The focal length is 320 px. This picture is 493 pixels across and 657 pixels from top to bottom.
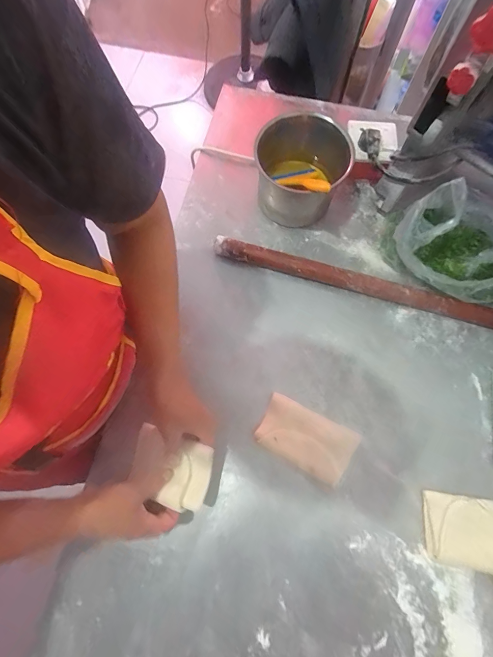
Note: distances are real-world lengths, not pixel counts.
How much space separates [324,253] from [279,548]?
1.549 feet

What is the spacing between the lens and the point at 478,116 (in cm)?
48.9

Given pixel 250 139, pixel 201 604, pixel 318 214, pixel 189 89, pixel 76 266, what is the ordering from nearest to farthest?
pixel 76 266 < pixel 201 604 < pixel 318 214 < pixel 250 139 < pixel 189 89

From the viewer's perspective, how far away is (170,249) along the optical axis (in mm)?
380

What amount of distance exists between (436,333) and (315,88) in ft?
1.86

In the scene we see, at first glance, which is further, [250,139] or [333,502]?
[250,139]

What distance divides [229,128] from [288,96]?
0.468 feet

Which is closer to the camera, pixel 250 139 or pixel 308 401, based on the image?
pixel 308 401

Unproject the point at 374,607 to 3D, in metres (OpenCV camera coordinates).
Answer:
(0.168, 0.366, 0.423)

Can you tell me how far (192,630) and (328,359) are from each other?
410 mm

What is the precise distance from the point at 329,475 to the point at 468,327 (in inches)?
13.11

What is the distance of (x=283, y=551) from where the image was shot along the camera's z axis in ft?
1.46

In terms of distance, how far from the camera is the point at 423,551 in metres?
0.44

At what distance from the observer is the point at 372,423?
490 millimetres

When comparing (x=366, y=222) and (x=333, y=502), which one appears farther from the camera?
(x=366, y=222)

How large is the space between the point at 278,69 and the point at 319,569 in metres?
0.93

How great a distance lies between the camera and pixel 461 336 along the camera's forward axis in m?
0.53

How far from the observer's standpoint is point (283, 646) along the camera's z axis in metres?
0.41

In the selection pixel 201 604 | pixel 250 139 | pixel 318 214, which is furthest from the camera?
pixel 250 139

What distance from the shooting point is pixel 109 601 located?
429 mm

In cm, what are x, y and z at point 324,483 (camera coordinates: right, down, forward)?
(11.3, 22.5, 46.9)

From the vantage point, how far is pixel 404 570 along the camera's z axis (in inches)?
17.06

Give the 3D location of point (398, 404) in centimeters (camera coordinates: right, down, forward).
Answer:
(23.4, 11.7, 49.7)
